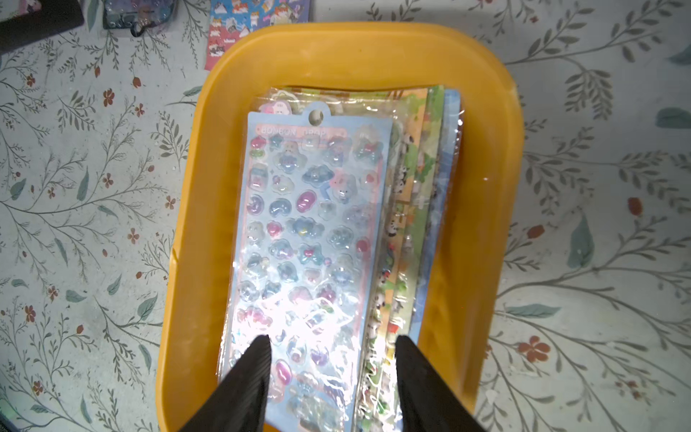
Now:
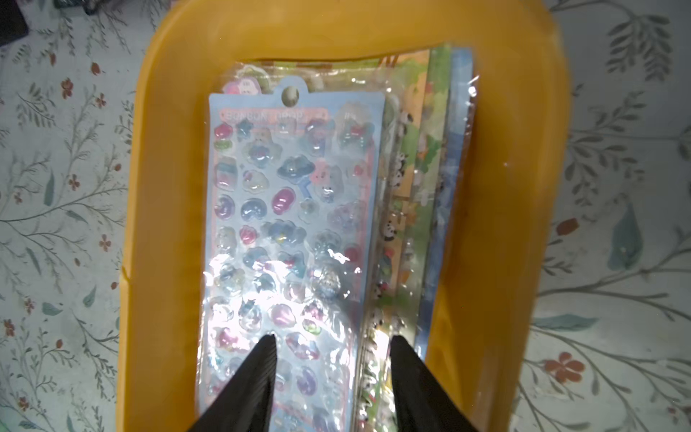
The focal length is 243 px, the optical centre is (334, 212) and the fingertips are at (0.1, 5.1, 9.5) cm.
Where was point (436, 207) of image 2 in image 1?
[430, 210]
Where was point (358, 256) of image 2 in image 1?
[368, 248]
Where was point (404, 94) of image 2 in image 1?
[407, 120]
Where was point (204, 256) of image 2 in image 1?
[235, 246]
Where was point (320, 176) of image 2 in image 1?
[338, 182]
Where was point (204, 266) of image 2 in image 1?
[234, 254]
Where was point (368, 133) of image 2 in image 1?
[378, 149]
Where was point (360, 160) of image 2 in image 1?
[371, 170]
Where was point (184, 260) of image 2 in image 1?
[217, 249]
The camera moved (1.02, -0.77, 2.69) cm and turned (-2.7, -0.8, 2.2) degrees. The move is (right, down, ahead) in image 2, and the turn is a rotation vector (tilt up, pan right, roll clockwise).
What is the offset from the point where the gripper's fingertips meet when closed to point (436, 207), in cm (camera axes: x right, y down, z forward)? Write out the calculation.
Same point in image 1: (430, 210)
Lens distortion: small, but non-square pixels can throw off triangulation
Depth by eye ≈ 10.8 cm
Right of the camera = (x - centre x) · depth / focal length = (436 - 334) · 10.8 / 243 = 4.5 cm
Down from the camera = (y - centre y) · depth / focal length = (207 - 212) · 10.8 / 243 = -0.2 cm
Offset = (right, down, depth) - fingertips = (4.5, -0.2, 10.8) - (0.1, 5.1, 9.5) = (4.4, -5.3, 1.3) cm
Between the fingers? no
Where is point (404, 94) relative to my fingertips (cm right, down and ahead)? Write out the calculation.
Same point in image 1: (407, 120)
Lens distortion: small
With the camera's turn undone = (407, 120) rotated by (2.7, 0.8, -2.2) degrees = (408, 103)
Disparity in y = 103 - 94 = 9 px, too small to triangulate
Depth by eye ≈ 10.4 cm
Right of the camera ≈ 3.0 cm
Down from the camera ≈ -4.7 cm
Offset = (right, down, depth) - fingertips = (3.0, -4.7, 10.4) - (0.1, 5.1, 9.5) = (2.9, -9.8, 0.9) cm
Between the fingers? no
